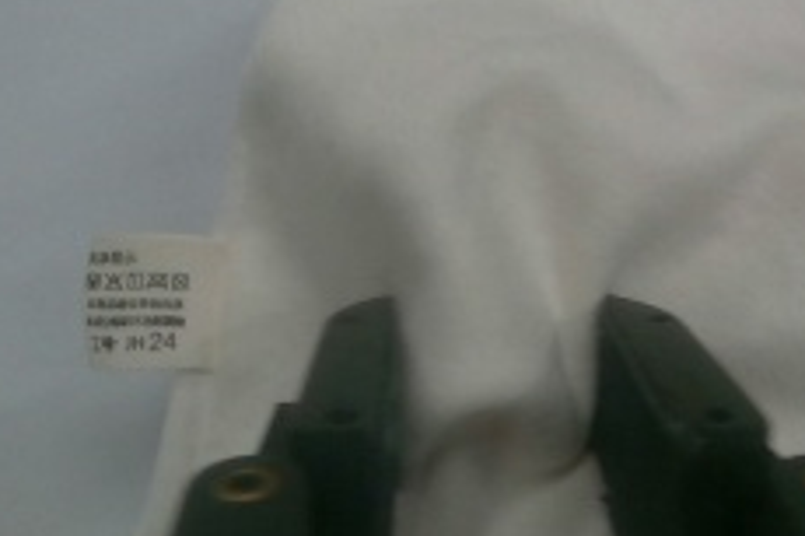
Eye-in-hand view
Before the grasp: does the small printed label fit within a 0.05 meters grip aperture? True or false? true
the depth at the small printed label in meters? ~0.123 meters
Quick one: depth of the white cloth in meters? ~0.133 meters
